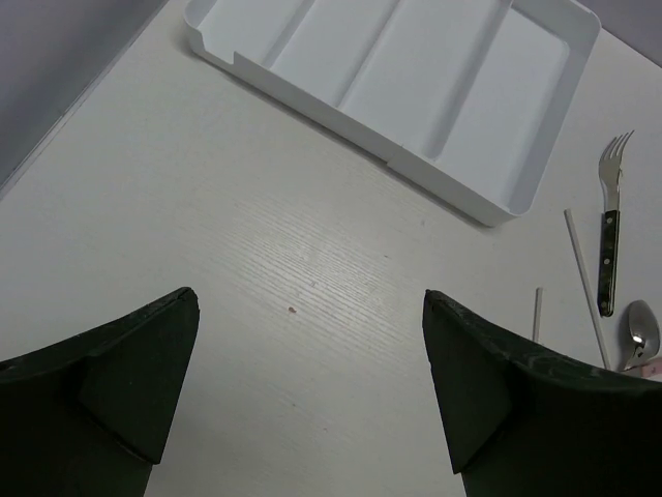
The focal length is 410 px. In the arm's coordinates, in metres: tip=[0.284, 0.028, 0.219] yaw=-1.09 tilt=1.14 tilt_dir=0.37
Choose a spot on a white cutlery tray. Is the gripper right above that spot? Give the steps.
White cutlery tray: pixel (453, 90)
Going straight down, the gripper lands at: (259, 328)
Error right in the image ≈ 0.192 m
Error up in the image ≈ 0.251 m
Image right, in the arm's axes = (cos(yaw), sin(yaw)) = (cos(-1.09), sin(-1.09)) = (0.462, -0.887)
Image up, in the arm's axes = (-sin(yaw), cos(yaw)) = (0.887, 0.462)
Move = error right * image right + error up * image up = 0.192 * (0.462, -0.887) + 0.251 * (0.887, 0.462) = (0.311, -0.054) m
Target = tip + move = (0.284, 0.028) + (0.311, -0.054) = (0.595, -0.026) m
Length of the move = sqrt(0.311^2 + (-0.054)^2) = 0.316 m
Lined up (within 0.02 m)? 0.316 >= 0.02, so no
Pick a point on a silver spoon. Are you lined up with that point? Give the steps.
Silver spoon: pixel (642, 323)
Going straight down, the gripper lands at: (259, 328)
Error right in the image ≈ 0.392 m
Error up in the image ≈ 0.011 m
Image right, in the arm's axes = (cos(yaw), sin(yaw)) = (cos(-1.09), sin(-1.09)) = (0.462, -0.887)
Image up, in the arm's axes = (-sin(yaw), cos(yaw)) = (0.887, 0.462)
Move = error right * image right + error up * image up = 0.392 * (0.462, -0.887) + 0.011 * (0.887, 0.462) = (0.191, -0.343) m
Target = tip + move = (0.284, 0.028) + (0.191, -0.343) = (0.475, -0.315) m
Length of the move = sqrt(0.191^2 + (-0.343)^2) = 0.393 m
Lined up (within 0.02 m)? 0.393 >= 0.02, so no
